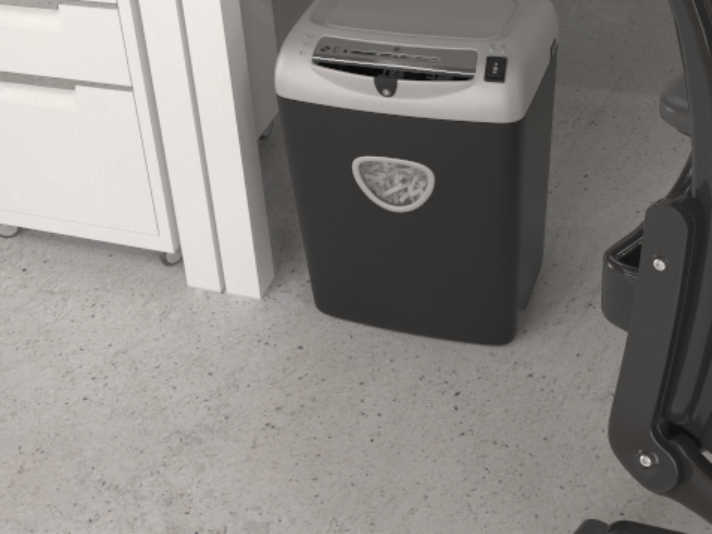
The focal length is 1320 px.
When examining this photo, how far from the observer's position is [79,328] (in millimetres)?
1993

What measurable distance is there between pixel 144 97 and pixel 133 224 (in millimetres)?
243

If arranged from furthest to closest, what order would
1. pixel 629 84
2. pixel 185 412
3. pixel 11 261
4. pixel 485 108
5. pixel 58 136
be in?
pixel 629 84, pixel 11 261, pixel 58 136, pixel 185 412, pixel 485 108

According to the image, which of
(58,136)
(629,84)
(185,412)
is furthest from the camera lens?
(629,84)

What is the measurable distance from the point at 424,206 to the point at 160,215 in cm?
45

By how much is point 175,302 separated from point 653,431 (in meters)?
1.05

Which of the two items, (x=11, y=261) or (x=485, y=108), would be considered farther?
(x=11, y=261)

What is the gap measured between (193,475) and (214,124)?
0.48 metres

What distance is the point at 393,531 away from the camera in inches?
65.2

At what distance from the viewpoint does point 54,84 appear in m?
1.90

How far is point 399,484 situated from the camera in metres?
1.71

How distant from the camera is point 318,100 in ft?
5.63

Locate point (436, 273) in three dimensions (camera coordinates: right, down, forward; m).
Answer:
(0.11, 0.01, 1.84)

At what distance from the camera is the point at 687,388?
1.11 meters

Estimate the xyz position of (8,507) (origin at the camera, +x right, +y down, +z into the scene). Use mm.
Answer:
(-450, 311, 1717)

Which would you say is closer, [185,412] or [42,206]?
[185,412]

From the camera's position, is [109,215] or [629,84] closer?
[109,215]

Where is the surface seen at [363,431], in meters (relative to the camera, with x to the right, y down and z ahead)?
(0.01, 0.22, 1.79)

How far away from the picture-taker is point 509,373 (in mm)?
1864

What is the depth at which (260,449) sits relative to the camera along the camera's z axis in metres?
1.78

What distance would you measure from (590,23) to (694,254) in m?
1.68

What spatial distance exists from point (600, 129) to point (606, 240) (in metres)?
0.33

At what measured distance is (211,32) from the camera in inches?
68.8
